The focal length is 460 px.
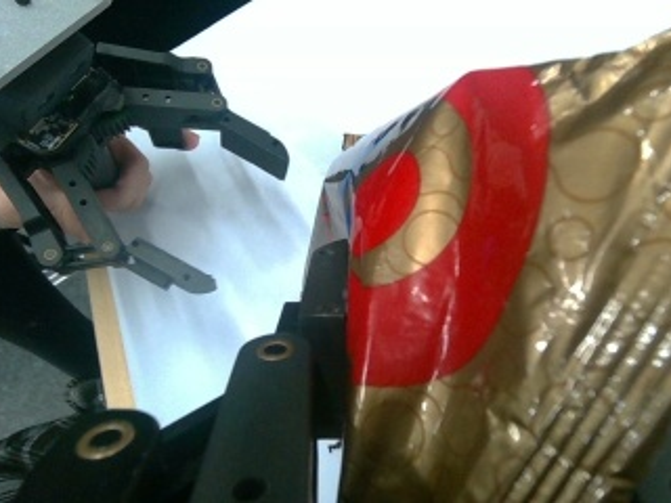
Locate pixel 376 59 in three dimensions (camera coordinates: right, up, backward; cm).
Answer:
(2.9, 13.6, -32.2)

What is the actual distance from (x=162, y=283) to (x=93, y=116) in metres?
0.086

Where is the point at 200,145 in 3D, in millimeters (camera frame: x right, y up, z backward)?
(-101, 79, -346)

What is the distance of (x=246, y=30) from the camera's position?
0.392 m

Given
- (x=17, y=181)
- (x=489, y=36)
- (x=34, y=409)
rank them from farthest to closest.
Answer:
(x=34, y=409)
(x=489, y=36)
(x=17, y=181)

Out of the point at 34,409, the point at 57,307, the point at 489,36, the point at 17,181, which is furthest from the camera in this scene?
the point at 34,409

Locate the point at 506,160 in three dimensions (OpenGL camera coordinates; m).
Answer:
(0.024, 0.013, -0.062)

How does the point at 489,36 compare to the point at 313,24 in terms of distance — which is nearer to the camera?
the point at 489,36

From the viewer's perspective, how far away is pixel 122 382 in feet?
0.912

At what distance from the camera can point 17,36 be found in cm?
17.6

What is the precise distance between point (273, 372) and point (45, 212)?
0.592 ft

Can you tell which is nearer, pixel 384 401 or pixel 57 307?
pixel 384 401

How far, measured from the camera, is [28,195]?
0.205 meters

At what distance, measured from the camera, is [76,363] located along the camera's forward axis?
497 millimetres

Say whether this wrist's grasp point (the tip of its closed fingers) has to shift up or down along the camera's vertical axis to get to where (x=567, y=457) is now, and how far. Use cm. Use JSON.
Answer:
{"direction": "down", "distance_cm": 1.8}

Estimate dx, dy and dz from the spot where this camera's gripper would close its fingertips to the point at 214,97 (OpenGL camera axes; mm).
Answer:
(-76, 87, -124)

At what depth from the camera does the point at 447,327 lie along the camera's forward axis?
0.067m

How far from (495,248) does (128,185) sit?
25.1 cm

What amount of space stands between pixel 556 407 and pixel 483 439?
0.037 ft

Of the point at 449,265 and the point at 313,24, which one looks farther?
the point at 313,24

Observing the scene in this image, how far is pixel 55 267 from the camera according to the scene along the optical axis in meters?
0.203

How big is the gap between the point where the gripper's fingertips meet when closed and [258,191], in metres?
0.209

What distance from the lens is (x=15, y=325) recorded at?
442 millimetres

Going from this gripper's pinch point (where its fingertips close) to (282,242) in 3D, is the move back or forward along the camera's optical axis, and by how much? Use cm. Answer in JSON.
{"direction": "forward", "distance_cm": 16.7}

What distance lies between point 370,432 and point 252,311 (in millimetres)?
201

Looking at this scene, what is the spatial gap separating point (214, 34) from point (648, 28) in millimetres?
331

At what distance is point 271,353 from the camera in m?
0.083
